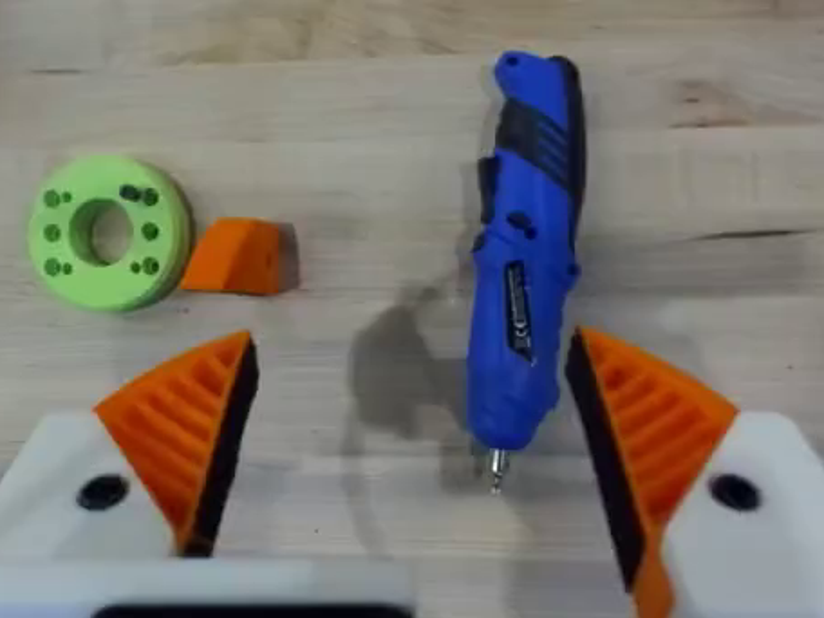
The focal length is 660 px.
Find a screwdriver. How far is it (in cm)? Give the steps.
Pixel: (532, 174)
Edges: (515, 450), (538, 56)
Size in the image = sqrt((538 - 515)^2 + (450 - 56)^2) = 395 px
True size: about 19.8 cm
Depth = focal length * true size / size in the image = 660 * 19.8 / 395 = 33.1 cm
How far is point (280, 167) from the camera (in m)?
0.379
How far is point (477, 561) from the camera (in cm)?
37.2
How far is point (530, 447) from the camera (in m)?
0.369
